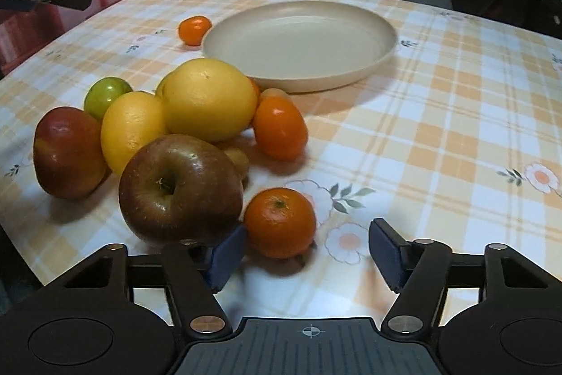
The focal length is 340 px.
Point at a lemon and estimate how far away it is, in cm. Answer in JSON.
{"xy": [132, 130], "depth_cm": 18.7}
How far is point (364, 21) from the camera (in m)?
0.366
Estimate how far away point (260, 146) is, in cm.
21.9
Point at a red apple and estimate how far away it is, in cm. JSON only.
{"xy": [69, 152], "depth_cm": 17.9}
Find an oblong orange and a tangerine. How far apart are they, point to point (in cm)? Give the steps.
Oblong orange: pixel (280, 127), depth ≈ 20.9 cm
Tangerine: pixel (280, 222), depth ≈ 13.7 cm
Gap across the image ≈ 4.4 cm
Depth gap = 20.9 - 13.7 = 7.2 cm
Distance = sqrt(gap across the image^2 + depth gap^2) = sqrt(4.4^2 + 7.2^2) = 8.4 cm
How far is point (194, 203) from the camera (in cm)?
14.2
